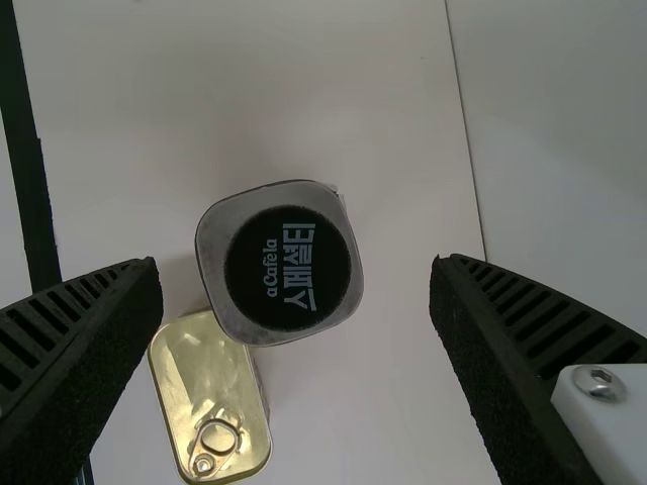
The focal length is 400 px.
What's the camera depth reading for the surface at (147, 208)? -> 0.27 m
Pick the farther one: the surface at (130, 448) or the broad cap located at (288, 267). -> The surface at (130, 448)
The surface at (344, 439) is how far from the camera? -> 0.29 m
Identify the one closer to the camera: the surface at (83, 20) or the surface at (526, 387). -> The surface at (526, 387)
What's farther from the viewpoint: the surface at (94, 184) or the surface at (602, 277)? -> The surface at (94, 184)
